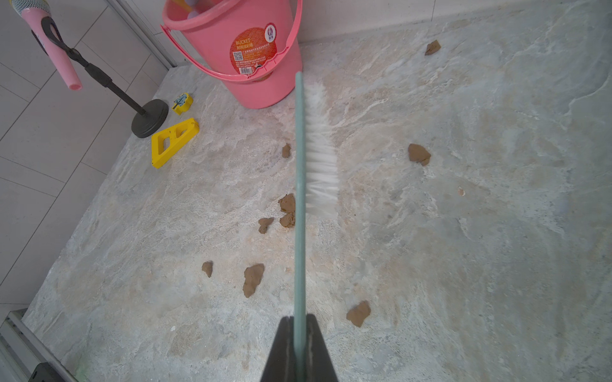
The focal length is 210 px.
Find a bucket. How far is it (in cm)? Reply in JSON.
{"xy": [243, 35], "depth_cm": 31.5}
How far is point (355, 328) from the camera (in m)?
0.251
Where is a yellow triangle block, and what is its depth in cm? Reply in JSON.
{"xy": [183, 130], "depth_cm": 52.9}
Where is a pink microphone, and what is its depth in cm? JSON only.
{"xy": [39, 12], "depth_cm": 39.7}
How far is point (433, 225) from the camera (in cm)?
26.4
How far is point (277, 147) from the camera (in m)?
0.402
